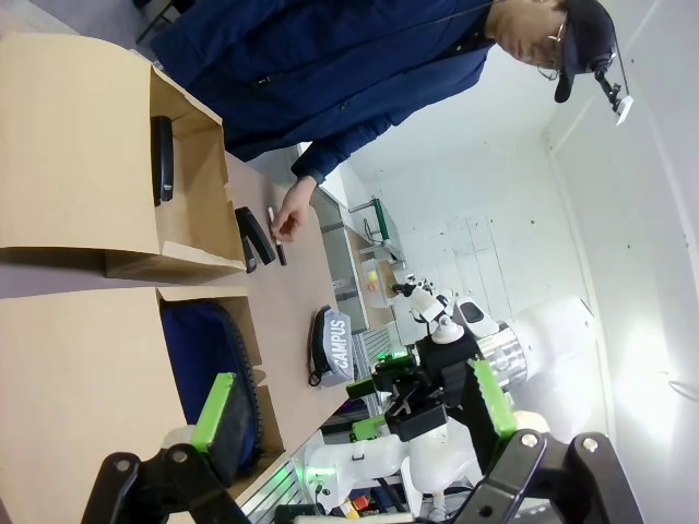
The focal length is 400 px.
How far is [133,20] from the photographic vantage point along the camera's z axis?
59.89 inches

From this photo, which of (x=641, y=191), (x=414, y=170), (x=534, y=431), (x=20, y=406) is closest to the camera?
(x=534, y=431)

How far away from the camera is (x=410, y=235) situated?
3.84 metres

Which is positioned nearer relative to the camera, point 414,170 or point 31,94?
point 31,94

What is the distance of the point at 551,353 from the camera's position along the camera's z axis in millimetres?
446

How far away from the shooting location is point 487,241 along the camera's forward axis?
11.798 feet

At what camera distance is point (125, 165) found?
33.3 centimetres

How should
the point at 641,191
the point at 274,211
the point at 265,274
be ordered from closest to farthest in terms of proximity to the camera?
the point at 265,274, the point at 274,211, the point at 641,191

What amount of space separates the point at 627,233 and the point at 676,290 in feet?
2.16

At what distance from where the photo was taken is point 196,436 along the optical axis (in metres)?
0.10

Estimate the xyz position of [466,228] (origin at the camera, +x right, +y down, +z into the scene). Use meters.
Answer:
(1.125, -0.374, 3.666)

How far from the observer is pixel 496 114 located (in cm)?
317.7

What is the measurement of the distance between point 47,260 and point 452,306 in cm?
45.0

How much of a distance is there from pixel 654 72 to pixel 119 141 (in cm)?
278.3

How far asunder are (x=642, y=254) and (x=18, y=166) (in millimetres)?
3200

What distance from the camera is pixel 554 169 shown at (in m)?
3.48

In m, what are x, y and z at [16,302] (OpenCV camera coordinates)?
(-0.235, 0.025, 0.208)

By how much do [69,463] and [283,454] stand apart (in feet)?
1.05

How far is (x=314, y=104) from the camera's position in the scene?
72.8cm

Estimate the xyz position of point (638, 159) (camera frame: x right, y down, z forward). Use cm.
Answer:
(202.3, -75.5, 217.8)

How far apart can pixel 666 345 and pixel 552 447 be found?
3.04m

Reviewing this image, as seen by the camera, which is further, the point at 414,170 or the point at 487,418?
the point at 414,170
